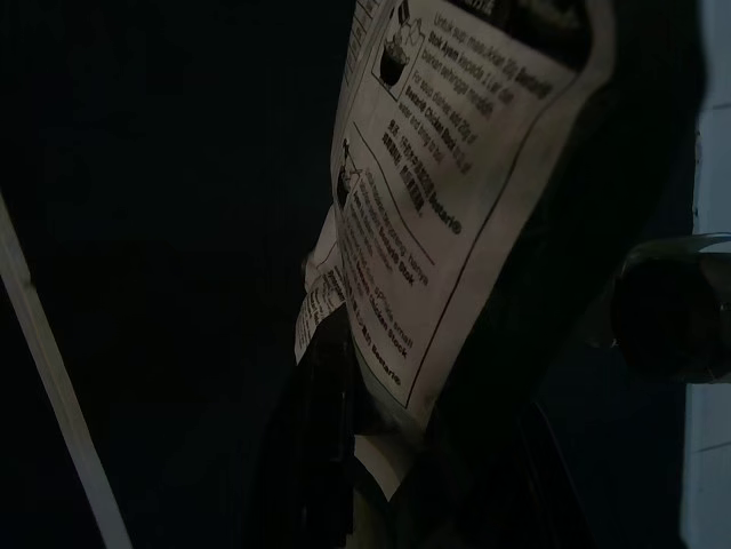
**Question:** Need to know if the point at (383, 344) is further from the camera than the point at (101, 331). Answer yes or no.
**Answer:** No.

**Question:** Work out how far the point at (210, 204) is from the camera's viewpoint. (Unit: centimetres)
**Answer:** Approximately 47.3 cm.

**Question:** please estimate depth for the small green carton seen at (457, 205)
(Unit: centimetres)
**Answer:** Approximately 5.9 cm.

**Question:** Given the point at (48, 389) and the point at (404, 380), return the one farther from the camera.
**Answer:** The point at (48, 389).

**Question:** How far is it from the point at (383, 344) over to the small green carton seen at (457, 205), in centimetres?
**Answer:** Approximately 2.2 cm.

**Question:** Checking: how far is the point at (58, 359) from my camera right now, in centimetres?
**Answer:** Approximately 47.3 cm.

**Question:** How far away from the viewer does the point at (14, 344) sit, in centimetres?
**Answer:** Approximately 45.9 cm.

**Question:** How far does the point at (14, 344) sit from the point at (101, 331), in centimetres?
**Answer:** Approximately 8.3 cm.

